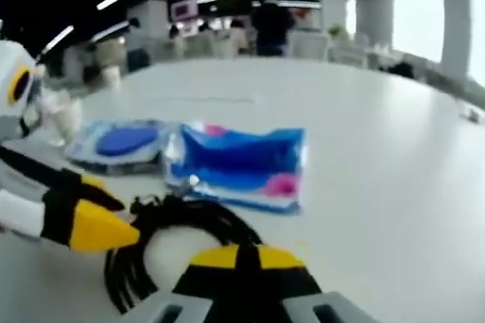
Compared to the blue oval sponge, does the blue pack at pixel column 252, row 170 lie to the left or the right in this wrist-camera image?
right
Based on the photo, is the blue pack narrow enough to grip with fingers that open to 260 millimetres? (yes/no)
yes
